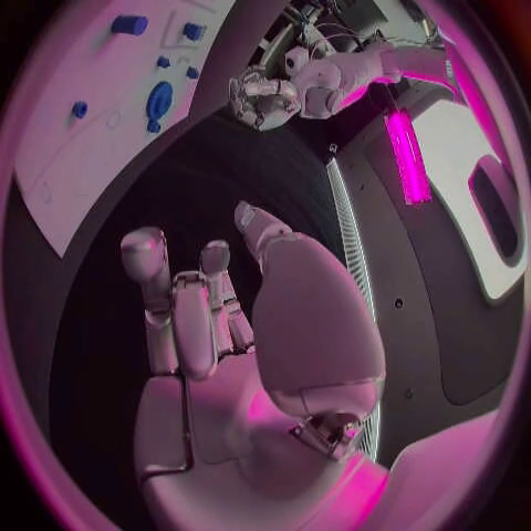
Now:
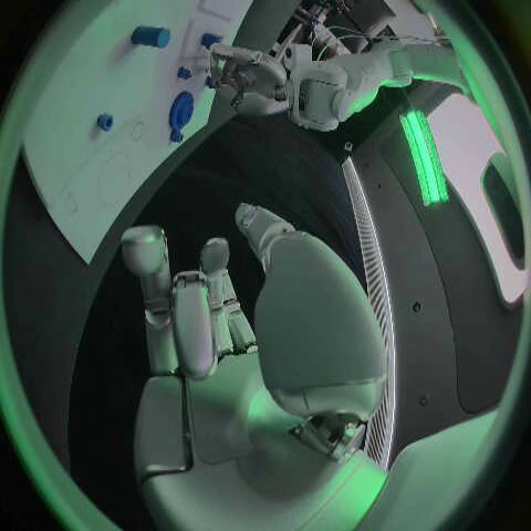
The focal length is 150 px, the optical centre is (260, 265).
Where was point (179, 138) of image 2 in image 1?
[157, 129]
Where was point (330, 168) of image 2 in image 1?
[314, 168]
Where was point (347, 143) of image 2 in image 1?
[332, 144]
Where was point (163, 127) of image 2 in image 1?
[140, 117]
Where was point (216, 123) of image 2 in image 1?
[197, 115]
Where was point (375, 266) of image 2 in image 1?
[357, 264]
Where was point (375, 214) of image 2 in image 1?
[358, 213]
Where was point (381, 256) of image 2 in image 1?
[363, 254]
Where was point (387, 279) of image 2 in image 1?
[369, 277]
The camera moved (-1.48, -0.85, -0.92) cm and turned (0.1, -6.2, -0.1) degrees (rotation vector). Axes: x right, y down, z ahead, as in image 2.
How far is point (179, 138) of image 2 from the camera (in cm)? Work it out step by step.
Same point in image 1: (157, 129)
Lens distortion: too large to triangulate
Depth by eye: about 21.5 cm
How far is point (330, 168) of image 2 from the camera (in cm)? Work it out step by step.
Same point in image 1: (314, 168)
Lens distortion: too large to triangulate
Depth by eye: about 196.1 cm
